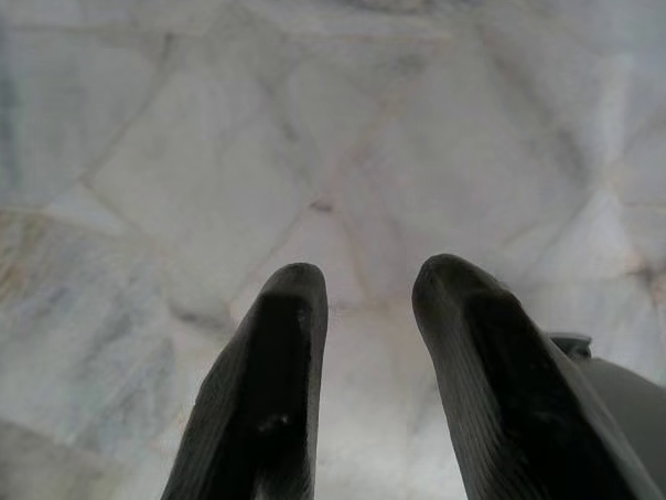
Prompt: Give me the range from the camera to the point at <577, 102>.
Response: 68.4 cm.

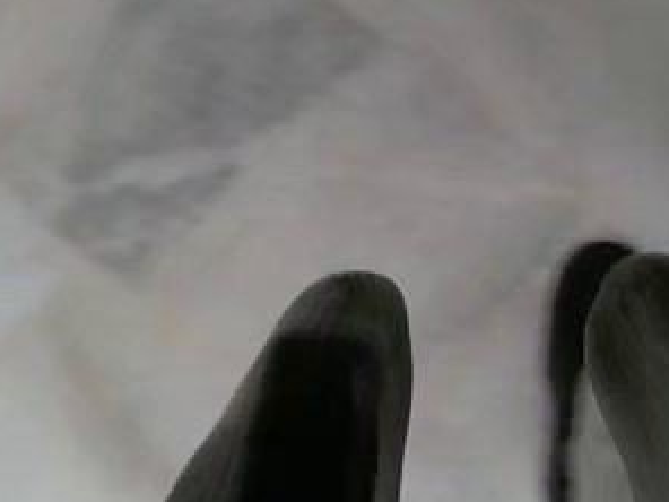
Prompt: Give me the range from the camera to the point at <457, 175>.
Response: 63.5 cm.

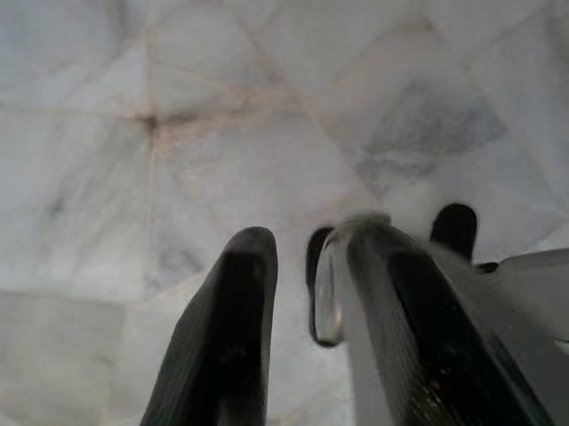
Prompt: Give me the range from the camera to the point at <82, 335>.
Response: 65.2 cm.

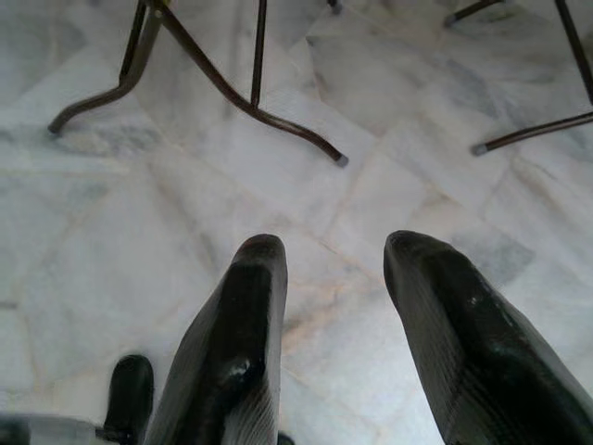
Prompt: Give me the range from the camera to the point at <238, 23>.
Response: 96.8 cm.

